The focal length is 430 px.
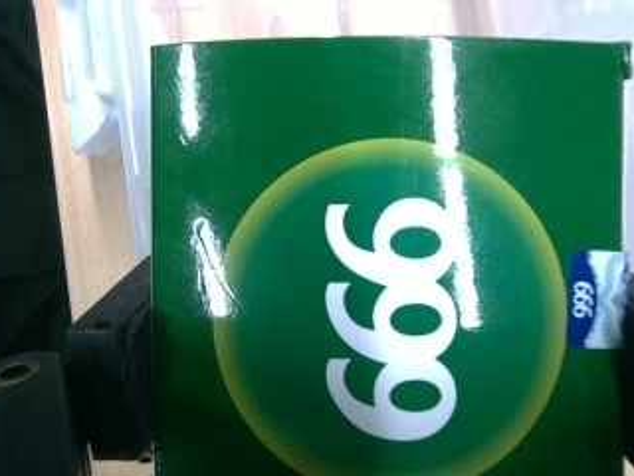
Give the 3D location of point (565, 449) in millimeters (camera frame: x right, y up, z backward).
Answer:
(41, -35, -70)

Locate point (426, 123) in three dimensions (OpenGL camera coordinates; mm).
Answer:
(17, 18, -67)

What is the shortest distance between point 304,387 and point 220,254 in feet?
0.082

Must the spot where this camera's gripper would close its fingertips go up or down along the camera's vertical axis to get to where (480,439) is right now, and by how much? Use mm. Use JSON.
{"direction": "down", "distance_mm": 26}

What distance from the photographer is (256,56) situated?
6.8 cm

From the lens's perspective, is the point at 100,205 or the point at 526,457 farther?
the point at 100,205

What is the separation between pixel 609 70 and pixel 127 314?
8.5cm

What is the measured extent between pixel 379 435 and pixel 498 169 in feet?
0.152

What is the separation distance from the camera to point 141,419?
70mm

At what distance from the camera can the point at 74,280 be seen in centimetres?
22.5

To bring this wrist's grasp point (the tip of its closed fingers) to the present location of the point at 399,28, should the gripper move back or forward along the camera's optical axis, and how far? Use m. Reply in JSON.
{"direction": "forward", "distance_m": 0.142}

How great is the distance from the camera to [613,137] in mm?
67

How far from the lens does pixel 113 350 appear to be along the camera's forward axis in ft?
0.212

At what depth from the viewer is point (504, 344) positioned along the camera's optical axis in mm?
68

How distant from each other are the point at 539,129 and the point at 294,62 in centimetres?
4.0

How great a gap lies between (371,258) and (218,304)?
0.025 meters

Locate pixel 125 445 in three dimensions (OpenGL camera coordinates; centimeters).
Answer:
(-3.1, -3.3, -7.0)

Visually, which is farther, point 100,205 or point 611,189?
point 100,205

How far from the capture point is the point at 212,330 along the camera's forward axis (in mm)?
69

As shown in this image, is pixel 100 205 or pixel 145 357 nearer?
pixel 145 357

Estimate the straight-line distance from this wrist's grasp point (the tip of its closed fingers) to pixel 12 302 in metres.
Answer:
0.243

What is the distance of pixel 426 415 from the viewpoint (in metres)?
0.068

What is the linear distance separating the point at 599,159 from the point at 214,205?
62mm

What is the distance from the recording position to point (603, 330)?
69 mm

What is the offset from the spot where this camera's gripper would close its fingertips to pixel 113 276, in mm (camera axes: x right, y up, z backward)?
(-118, -14, -115)
